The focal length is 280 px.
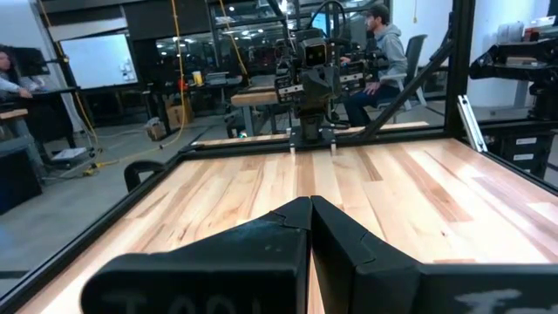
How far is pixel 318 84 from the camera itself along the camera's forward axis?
0.537 meters

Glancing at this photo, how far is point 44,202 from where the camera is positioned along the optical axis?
2.623 meters

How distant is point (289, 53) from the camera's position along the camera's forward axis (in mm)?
581

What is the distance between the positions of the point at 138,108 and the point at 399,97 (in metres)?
5.028

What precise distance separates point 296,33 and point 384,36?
249.6 cm

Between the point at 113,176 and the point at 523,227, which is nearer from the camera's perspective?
the point at 523,227

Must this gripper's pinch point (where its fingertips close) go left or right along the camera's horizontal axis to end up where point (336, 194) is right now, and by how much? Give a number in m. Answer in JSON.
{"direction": "right", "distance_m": 0.089}

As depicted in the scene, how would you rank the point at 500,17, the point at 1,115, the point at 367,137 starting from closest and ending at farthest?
the point at 367,137 < the point at 1,115 < the point at 500,17

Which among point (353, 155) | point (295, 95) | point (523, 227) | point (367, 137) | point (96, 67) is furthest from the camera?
point (96, 67)

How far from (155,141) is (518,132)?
13.457ft

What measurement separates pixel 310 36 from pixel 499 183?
1.460 feet

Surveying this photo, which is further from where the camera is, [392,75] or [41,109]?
[41,109]

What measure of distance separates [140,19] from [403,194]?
4767mm

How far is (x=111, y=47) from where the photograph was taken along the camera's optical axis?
405.6 centimetres

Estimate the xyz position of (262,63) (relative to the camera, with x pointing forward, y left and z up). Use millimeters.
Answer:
(4016, 271, 1373)

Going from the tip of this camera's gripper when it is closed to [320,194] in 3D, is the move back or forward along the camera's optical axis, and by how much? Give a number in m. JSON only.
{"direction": "forward", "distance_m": 0.417}

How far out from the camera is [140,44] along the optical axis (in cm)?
411.4

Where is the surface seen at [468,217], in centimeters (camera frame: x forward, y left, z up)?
(40.8, -27.2, -8.4)

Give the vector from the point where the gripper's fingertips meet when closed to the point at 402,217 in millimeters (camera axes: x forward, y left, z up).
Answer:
(316, -172, -68)

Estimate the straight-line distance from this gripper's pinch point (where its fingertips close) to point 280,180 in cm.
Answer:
49.2

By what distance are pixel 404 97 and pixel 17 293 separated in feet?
2.637

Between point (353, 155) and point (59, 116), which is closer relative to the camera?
point (353, 155)

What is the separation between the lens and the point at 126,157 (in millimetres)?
3492

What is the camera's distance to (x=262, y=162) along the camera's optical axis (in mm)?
717

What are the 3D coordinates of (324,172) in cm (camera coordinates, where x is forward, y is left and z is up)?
(61.6, -9.3, -2.7)

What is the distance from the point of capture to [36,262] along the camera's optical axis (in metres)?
1.773

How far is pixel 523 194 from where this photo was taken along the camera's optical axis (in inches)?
17.54
